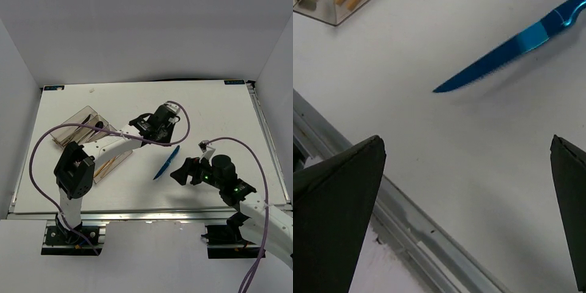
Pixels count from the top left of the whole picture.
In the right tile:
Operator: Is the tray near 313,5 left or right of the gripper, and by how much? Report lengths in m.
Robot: My estimate is 0.207 meters to the left.
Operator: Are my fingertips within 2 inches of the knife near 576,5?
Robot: no
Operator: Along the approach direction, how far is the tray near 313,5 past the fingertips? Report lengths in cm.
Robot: Close to 26.7 centimeters.
